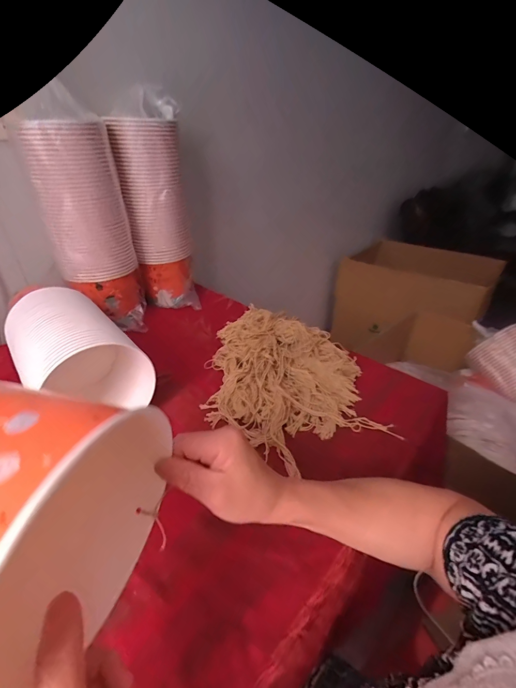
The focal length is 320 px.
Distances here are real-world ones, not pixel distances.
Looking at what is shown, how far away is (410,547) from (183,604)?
0.765ft

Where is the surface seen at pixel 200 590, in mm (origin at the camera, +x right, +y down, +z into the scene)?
(-58, 249, 326)

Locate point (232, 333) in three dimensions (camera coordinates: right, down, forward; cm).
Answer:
(-5.0, -2.0, 63.7)

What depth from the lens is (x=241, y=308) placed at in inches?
34.37

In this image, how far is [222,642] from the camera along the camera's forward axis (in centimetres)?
29.8

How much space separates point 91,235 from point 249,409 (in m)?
0.491

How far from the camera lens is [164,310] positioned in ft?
2.803

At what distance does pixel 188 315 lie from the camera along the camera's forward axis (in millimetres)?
853

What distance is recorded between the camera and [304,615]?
0.339m

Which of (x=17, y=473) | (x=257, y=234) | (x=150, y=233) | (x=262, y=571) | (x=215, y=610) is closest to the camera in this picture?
(x=17, y=473)

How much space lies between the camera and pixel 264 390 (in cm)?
56.0

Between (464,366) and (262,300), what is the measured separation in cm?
103.5

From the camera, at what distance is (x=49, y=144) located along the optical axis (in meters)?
0.574

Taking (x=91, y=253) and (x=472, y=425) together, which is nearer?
(x=91, y=253)

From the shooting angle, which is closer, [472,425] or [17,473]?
[17,473]

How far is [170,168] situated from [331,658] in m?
0.927

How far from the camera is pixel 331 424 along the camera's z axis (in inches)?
20.53

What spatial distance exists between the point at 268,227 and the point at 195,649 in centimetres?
135.2

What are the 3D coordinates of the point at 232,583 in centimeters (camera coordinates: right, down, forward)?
(-2.6, 24.7, 33.2)

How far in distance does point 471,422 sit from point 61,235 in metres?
1.030

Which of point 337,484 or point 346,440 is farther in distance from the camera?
point 346,440

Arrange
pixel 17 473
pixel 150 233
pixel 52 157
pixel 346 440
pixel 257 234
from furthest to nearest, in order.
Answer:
pixel 257 234, pixel 150 233, pixel 52 157, pixel 346 440, pixel 17 473

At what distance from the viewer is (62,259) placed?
2.285 feet
